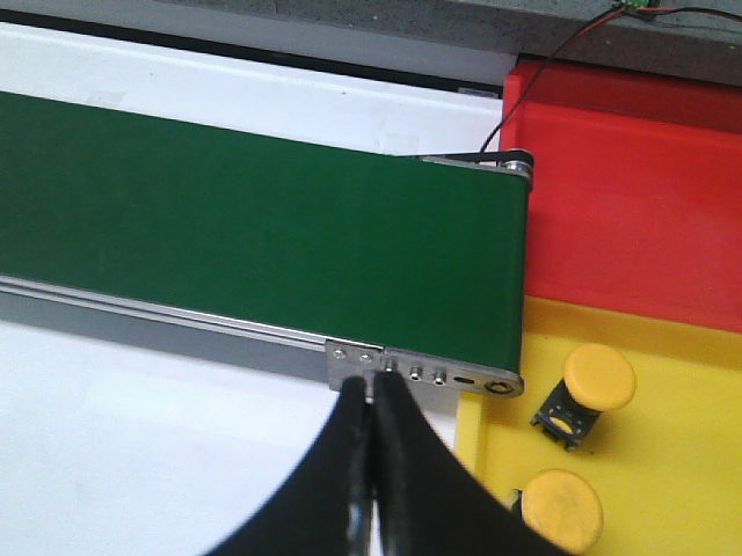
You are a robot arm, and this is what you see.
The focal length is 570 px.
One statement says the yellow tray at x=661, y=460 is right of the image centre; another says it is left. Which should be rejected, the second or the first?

the second

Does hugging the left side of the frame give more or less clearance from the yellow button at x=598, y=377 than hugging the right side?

more

